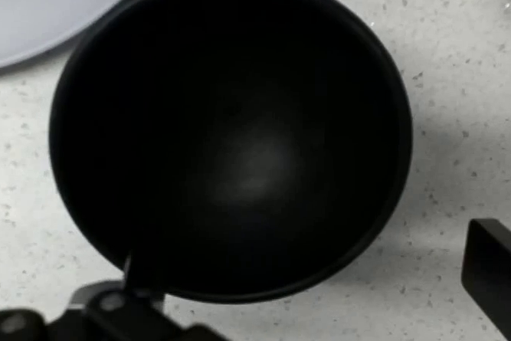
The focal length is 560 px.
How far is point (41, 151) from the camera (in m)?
0.259
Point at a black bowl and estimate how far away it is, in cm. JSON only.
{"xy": [230, 135], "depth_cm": 22.5}
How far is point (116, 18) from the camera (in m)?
0.171
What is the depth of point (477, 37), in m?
0.229
